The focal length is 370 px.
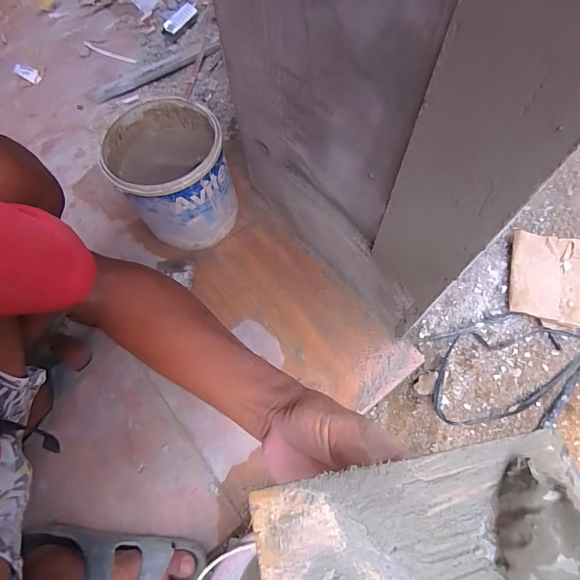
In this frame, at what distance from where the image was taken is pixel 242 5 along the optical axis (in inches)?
15.62

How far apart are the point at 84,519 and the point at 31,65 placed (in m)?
0.954

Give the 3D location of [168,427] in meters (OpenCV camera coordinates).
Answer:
(-0.190, 0.215, 0.577)

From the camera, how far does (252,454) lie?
22.16 inches

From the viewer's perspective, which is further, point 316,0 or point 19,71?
point 19,71

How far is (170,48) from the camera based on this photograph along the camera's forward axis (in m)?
0.837

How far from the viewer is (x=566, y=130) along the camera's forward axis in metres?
0.223

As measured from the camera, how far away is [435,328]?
64.4cm

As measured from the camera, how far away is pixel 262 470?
55.1 centimetres

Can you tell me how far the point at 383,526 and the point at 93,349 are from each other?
56.1 cm

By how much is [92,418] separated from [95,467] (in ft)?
0.234

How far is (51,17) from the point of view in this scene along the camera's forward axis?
926 mm

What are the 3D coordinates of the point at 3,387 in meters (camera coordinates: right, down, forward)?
(-0.309, 0.106, 0.398)

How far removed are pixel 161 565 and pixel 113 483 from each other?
0.452ft

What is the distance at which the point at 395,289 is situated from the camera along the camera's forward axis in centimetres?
53.1

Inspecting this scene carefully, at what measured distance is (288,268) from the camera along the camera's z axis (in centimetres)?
66.1

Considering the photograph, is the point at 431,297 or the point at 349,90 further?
the point at 431,297

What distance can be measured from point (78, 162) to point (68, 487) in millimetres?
622

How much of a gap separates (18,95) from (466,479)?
1.091m

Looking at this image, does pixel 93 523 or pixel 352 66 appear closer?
pixel 352 66

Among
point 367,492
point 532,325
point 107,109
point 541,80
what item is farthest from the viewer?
point 107,109

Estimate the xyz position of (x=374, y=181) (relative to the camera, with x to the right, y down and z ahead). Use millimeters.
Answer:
(99, -127, 430)

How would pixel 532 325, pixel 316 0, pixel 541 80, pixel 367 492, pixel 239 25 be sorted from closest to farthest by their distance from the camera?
1. pixel 367 492
2. pixel 541 80
3. pixel 316 0
4. pixel 239 25
5. pixel 532 325
